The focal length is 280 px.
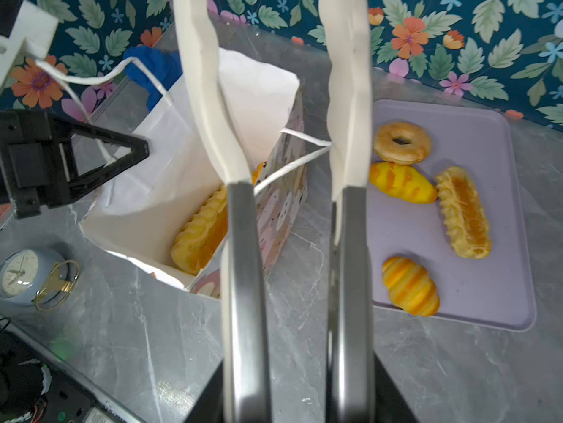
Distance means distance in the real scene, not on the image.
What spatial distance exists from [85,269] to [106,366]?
0.16 metres

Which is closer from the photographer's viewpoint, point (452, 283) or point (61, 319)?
point (452, 283)

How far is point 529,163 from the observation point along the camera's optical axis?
49.6 cm

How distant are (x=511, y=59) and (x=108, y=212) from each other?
65.1cm

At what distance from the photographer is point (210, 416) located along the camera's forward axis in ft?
0.22

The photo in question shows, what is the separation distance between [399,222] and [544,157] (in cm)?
30.6

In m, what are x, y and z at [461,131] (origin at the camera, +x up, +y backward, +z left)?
(0.145, -0.518, -0.348)

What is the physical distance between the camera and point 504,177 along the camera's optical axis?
489 millimetres

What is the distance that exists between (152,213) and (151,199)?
1.8 centimetres

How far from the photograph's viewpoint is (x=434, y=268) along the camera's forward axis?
0.46 meters

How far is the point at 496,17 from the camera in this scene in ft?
1.39

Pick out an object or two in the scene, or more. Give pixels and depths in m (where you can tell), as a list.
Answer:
- ring bagel [402,143]
- lilac tray [488,299]: 0.432 m
- long loaf [462,211]: 0.435 m

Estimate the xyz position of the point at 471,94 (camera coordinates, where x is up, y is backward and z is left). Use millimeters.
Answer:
(230, -555, -397)

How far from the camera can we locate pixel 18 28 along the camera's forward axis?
0.20 m

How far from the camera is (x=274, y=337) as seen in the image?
45.2 centimetres

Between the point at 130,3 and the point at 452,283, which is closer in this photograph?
the point at 452,283

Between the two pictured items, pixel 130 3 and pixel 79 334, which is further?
pixel 130 3

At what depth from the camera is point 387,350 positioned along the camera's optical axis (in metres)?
0.43
